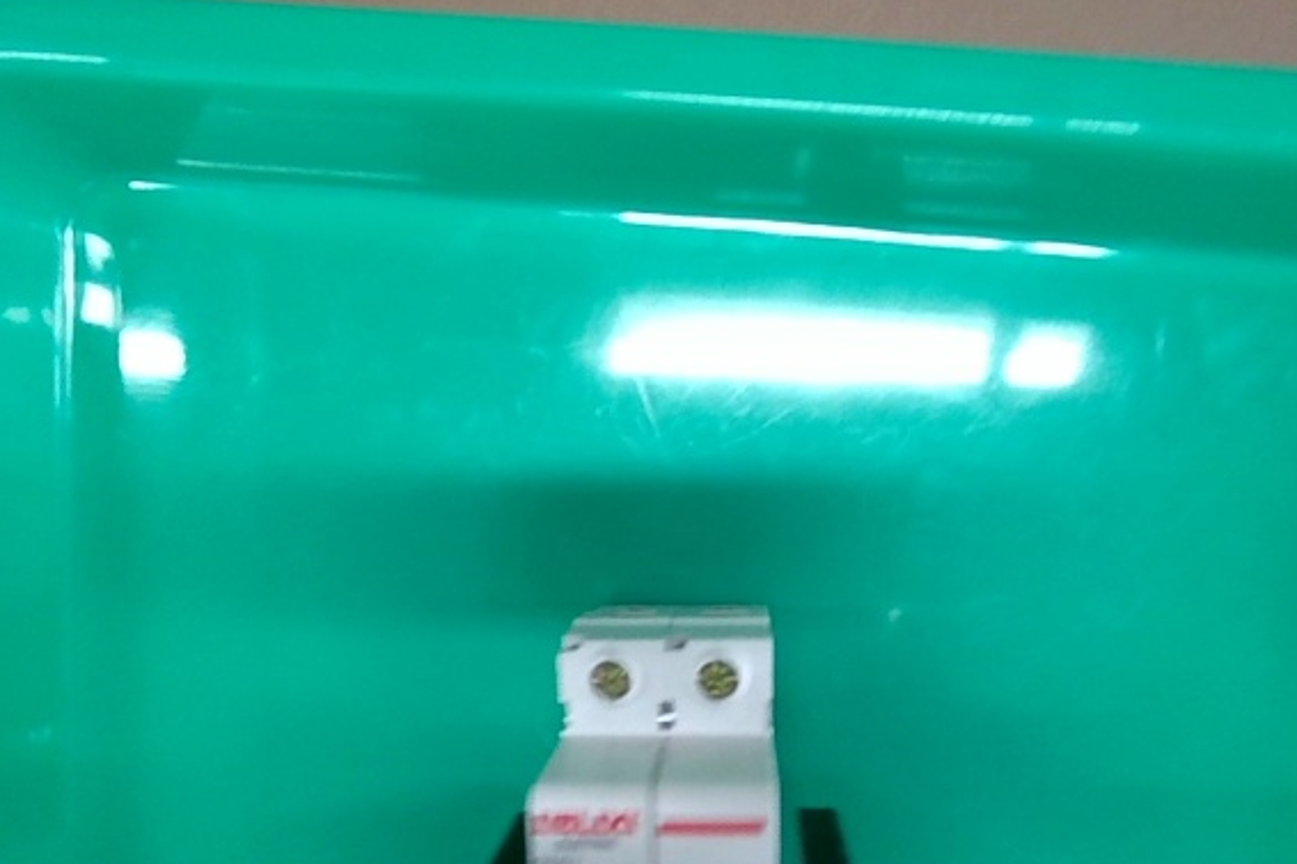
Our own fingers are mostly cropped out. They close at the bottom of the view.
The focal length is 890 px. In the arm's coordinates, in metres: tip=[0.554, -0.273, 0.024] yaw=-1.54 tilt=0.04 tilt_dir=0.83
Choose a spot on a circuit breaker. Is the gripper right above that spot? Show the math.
Circuit breaker: pixel (661, 826)
Spot straight below the gripper: (675, 855)
Error right in the image ≈ 0.002 m
Error up in the image ≈ 0.022 m
Image right, in the arm's axes = (cos(yaw), sin(yaw)) = (cos(-1.54), sin(-1.54)) = (0.031, -1.000)
Image up, in the arm's axes = (-sin(yaw), cos(yaw)) = (1.000, 0.031)
Move = error right × image right + error up × image up = 0.002 × (0.031, -1.000) + 0.022 × (1.000, 0.031) = (0.022, -0.001) m
New position = tip + move = (0.554, -0.273) + (0.022, -0.001) = (0.576, -0.274) m
Distance to move = √(0.022² + (-0.001)²) = 0.022 m
Lined up (within 0.02 m)? 0.022 ≥ 0.02, so no
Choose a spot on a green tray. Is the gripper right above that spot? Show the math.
Green tray: pixel (271, 553)
Spot straight below the gripper: (675, 855)
Error right in the image ≈ -0.088 m
Error up in the image ≈ 0.054 m
Image right, in the arm's axes = (cos(yaw), sin(yaw)) = (cos(-1.54), sin(-1.54)) = (0.031, -1.000)
Image up, in the arm's axes = (-sin(yaw), cos(yaw)) = (1.000, 0.031)
Move = error right × image right + error up × image up = -0.088 × (0.031, -1.000) + 0.054 × (1.000, 0.031) = (0.051, 0.090) m
New position = tip + move = (0.554, -0.273) + (0.051, 0.090) = (0.605, -0.183) m
Distance to move = √(0.051² + 0.090²) = 0.103 m
Lined up (within 0.02 m)? 0.103 ≥ 0.02, so no
